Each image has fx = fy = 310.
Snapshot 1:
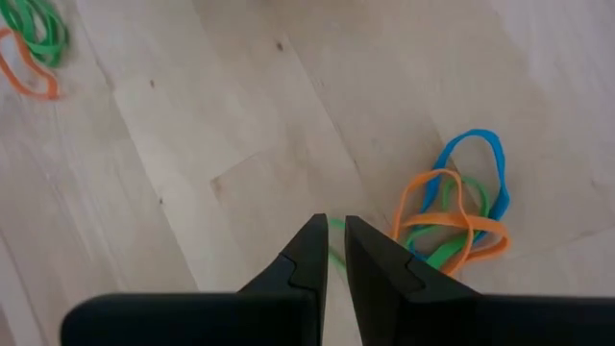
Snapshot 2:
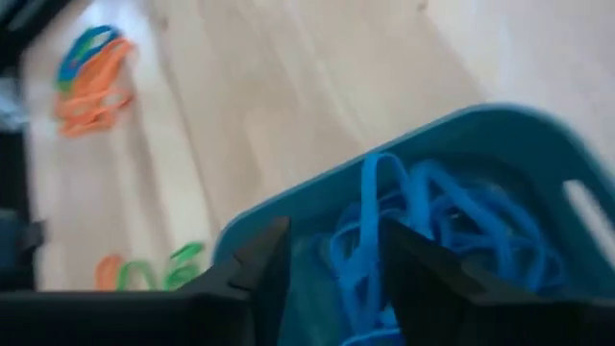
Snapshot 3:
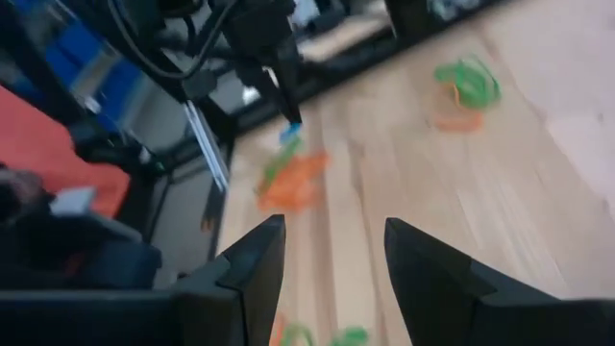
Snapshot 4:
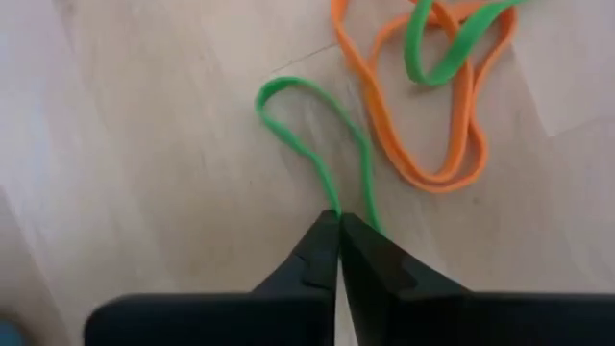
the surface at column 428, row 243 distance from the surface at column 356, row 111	2in
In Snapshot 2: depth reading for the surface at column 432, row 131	5in
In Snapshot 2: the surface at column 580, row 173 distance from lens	4in
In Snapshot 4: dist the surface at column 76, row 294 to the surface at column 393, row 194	5in
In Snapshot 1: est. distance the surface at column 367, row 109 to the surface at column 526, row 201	4in
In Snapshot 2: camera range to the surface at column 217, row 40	10in
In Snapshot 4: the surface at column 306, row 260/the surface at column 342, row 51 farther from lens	the surface at column 342, row 51
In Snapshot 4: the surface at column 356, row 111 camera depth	4in
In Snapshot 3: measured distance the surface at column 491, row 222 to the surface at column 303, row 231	8in
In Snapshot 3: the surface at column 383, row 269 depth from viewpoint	12in
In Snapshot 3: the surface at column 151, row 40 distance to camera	17in
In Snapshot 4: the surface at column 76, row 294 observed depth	4in
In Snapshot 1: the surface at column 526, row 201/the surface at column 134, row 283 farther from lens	the surface at column 134, row 283
